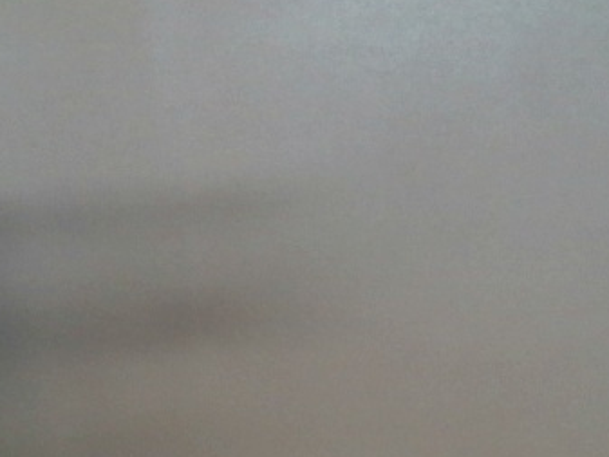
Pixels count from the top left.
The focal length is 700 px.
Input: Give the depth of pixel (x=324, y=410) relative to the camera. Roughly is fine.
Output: around 66 centimetres
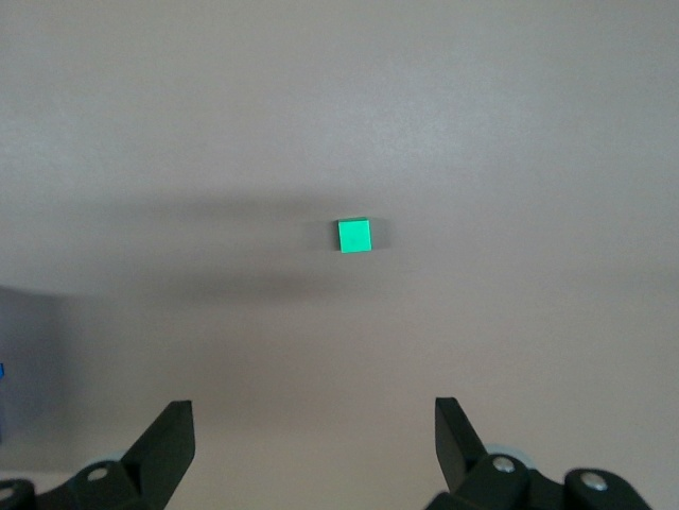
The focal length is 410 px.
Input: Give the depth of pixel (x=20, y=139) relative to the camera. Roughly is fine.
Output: around 49 centimetres
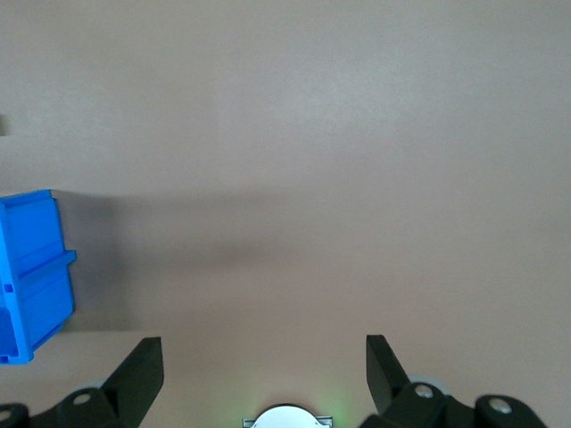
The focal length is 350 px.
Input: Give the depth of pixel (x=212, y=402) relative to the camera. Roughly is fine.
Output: around 71 centimetres
